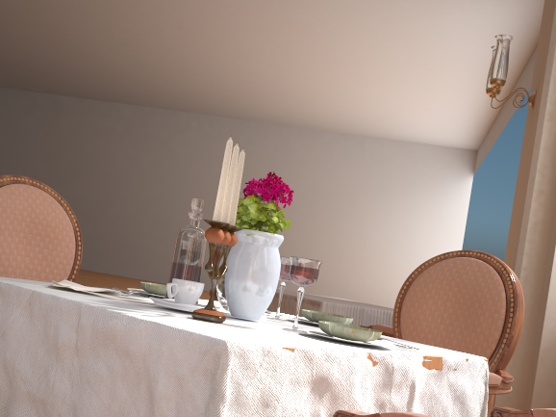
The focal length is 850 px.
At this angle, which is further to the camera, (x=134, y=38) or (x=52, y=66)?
(x=52, y=66)

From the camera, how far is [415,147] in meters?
19.0

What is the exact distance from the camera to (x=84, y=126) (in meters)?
20.2

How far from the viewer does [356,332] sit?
1500 millimetres

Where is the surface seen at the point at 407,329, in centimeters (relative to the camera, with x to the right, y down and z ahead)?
(37, 35, 247)

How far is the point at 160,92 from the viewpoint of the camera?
17919 millimetres

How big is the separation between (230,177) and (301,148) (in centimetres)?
1790

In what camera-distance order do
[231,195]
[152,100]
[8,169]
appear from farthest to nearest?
[8,169], [152,100], [231,195]

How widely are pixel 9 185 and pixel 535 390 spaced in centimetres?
294

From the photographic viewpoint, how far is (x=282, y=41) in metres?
12.4

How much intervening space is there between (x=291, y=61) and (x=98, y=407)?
1236 centimetres

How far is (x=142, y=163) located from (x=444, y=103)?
7.94 meters

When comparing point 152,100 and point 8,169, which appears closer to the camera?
point 152,100

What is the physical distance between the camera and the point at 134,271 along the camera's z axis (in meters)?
19.7

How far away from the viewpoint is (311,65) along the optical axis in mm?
13477

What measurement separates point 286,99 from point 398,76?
3.61m

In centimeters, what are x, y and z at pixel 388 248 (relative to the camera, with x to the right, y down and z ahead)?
(242, 89, 1889)

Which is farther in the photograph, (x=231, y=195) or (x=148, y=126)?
(x=148, y=126)

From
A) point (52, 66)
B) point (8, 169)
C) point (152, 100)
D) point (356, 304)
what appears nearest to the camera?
point (356, 304)

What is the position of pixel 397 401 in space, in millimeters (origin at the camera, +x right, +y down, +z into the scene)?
(213, 343, 1518)

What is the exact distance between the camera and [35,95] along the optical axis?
66.9 ft

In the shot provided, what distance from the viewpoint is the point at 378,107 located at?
15.9 m

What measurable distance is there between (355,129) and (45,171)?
24.4 feet
